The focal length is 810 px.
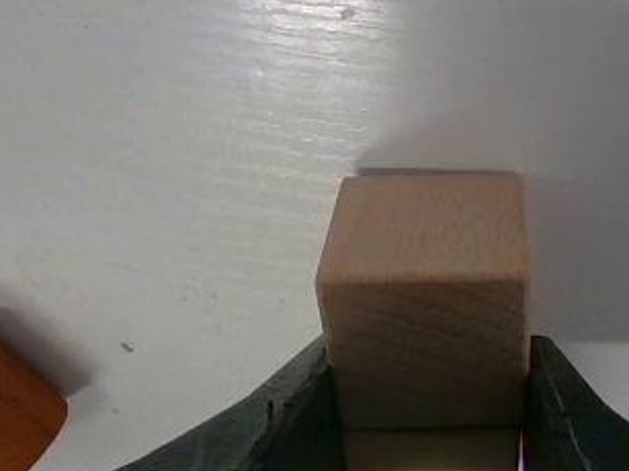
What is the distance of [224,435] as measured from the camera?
0.323 ft

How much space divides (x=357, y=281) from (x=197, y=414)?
8.9 cm

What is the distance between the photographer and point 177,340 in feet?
0.58

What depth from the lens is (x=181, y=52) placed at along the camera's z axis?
136 mm

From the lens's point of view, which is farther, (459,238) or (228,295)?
(228,295)

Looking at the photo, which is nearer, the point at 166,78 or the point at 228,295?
the point at 166,78

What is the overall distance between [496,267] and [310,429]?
0.03 metres

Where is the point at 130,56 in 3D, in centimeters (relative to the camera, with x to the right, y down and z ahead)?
(-2.9, -2.9, 13.9)

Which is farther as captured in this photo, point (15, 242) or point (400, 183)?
point (15, 242)

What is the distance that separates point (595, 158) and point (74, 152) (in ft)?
0.30

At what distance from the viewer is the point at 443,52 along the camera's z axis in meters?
0.12

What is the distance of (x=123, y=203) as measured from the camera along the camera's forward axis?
0.16 metres

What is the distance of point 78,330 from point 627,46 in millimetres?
127

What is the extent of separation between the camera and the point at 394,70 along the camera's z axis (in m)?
0.13

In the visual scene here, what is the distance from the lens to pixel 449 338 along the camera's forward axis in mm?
116

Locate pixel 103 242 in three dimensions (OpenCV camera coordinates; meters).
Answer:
(-0.040, 0.001, 0.165)

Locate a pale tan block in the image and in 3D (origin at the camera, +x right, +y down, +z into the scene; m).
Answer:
(423,304), at (0.015, 0.010, 0.113)

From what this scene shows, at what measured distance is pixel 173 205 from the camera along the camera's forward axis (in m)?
0.15
